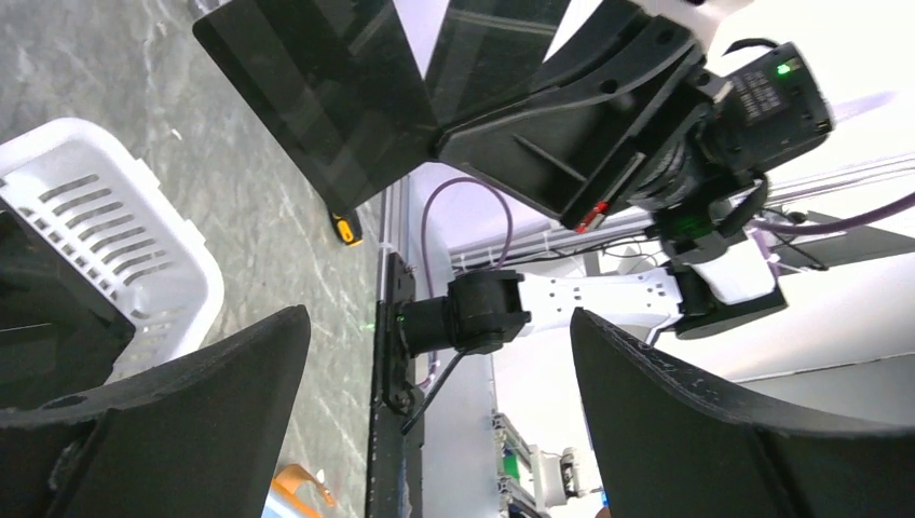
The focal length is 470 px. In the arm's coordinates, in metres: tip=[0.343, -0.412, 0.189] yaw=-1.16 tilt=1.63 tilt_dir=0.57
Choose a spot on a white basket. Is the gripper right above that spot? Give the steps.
White basket: pixel (78, 188)
Going straight down, the gripper lands at: (50, 415)
Offset right in the image ≈ -0.060 m (measured in the arm's xy plane; from this camera angle, the point appears right of the landing spot)
Offset up in the image ≈ 0.076 m
Image right, in the arm's axes = (cos(yaw), sin(yaw)) = (cos(-1.16), sin(-1.16)) = (0.399, -0.917)
Image up, in the arm's axes = (-sin(yaw), cos(yaw)) = (0.917, 0.399)
Move = offset right * image right + offset up * image up = -0.060 * (0.399, -0.917) + 0.076 * (0.917, 0.399) = (0.046, 0.085) m
Target = tip + move = (0.343, -0.412) + (0.046, 0.085) = (0.389, -0.327) m
Length of the move = sqrt(0.046^2 + 0.085^2) = 0.097 m
Lined up (within 0.02 m)? 0.097 >= 0.02, so no
